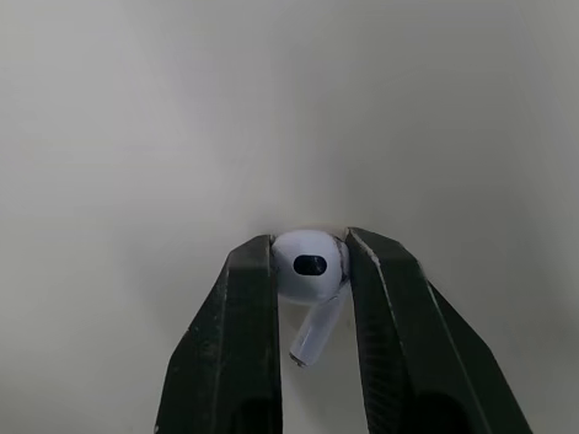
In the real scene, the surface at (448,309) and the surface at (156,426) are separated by 0.044 meters, point to point.
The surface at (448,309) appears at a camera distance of 0.073 meters.
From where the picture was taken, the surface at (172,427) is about 0.061 meters away.
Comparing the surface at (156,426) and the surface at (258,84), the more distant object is the surface at (258,84).
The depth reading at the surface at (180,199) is 0.109 meters.
